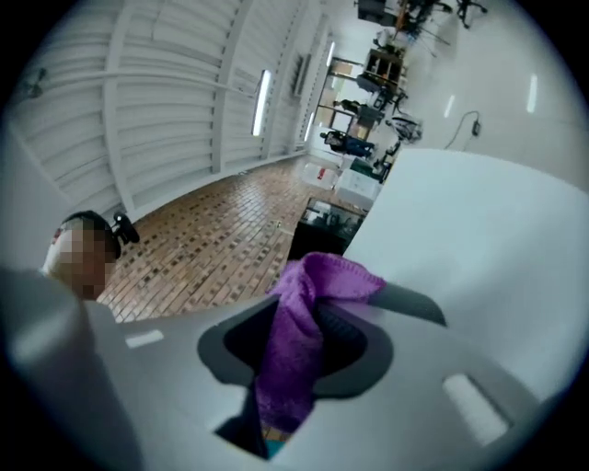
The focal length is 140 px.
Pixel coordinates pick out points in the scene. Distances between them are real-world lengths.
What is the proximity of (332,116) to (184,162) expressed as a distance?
16.276 feet

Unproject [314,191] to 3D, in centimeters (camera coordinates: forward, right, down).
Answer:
(226.5, 29.7, -62.5)

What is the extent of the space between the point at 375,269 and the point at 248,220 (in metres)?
1.152

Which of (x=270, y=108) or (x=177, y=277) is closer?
(x=177, y=277)

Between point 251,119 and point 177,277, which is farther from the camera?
point 251,119

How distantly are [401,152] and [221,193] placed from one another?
172.7 centimetres

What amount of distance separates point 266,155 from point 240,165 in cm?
102.3

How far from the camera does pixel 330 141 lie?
3507 millimetres

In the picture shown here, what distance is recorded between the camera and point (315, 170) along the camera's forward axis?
1584mm

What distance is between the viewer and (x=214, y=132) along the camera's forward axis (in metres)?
1.736

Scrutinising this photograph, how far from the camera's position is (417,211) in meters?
0.268

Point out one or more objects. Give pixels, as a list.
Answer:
- cloth (299,341)

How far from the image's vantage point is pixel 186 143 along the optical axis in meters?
1.433

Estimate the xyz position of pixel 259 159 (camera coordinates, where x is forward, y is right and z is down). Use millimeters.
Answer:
(3419, -969, -1855)

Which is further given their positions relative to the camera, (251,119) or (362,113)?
(362,113)

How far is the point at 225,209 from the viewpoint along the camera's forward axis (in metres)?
1.328

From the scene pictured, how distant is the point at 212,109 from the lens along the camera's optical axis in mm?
1509

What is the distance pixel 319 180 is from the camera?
1.617 m
